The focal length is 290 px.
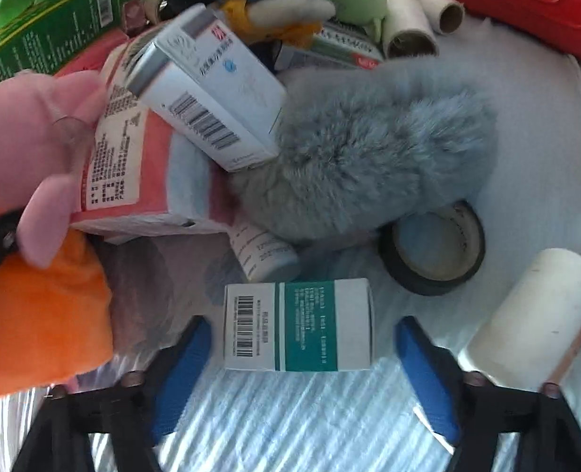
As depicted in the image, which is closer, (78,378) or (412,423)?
(412,423)

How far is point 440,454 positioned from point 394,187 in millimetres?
129

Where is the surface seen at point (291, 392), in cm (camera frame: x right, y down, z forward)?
(0.0, 7.5, 12.6)

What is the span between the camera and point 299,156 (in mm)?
95

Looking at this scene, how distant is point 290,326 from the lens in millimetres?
105

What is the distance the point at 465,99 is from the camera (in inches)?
3.18

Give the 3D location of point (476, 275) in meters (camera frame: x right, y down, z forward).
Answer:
(0.095, 0.020, 0.127)

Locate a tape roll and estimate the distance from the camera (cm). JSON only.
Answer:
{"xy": [431, 249], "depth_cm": 13.2}

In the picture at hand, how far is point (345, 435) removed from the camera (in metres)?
0.11

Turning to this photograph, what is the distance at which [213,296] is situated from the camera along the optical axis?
15.1 cm

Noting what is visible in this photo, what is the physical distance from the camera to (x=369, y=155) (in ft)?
0.29

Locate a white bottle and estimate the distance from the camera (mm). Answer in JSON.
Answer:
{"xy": [535, 320], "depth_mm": 77}

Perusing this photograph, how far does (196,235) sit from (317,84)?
11.5cm

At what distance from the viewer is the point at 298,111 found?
92 mm

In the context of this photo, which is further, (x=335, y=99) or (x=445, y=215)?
(x=445, y=215)

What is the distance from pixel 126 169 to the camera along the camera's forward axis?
9.8cm

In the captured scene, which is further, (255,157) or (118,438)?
(255,157)

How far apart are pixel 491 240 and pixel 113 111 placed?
0.20 meters

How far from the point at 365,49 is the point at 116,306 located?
0.791 feet
